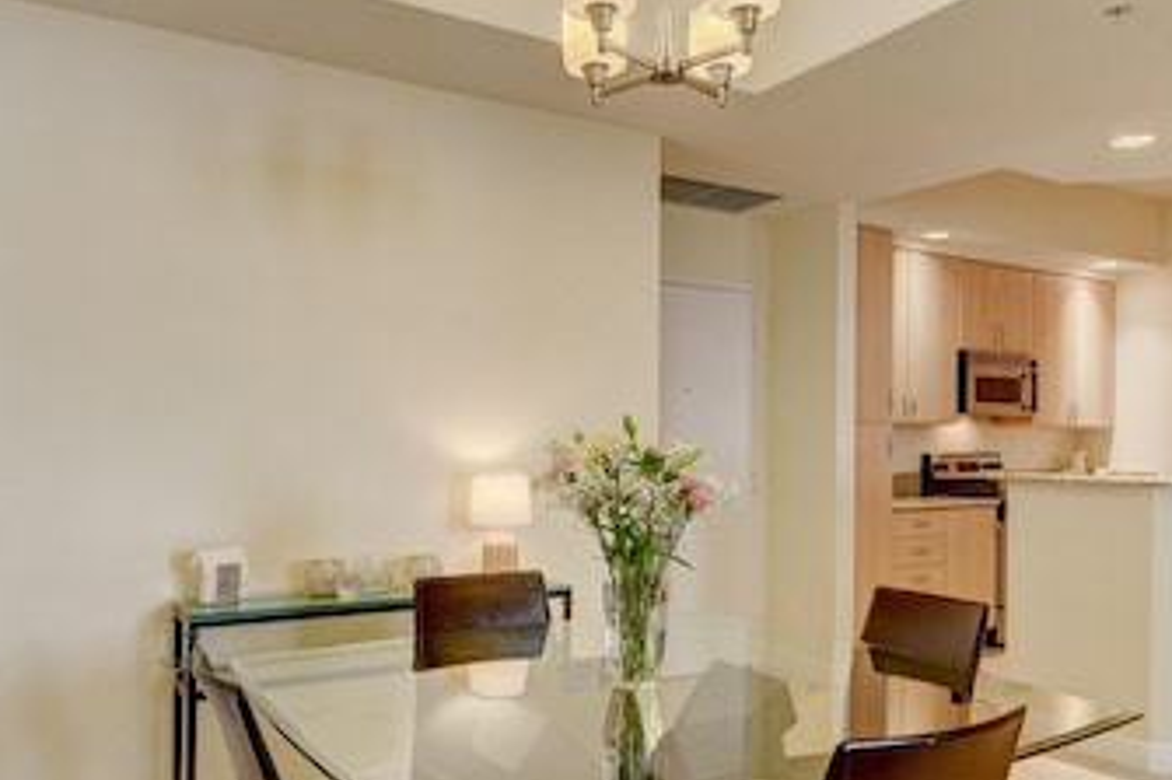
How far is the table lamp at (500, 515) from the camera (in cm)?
351.0
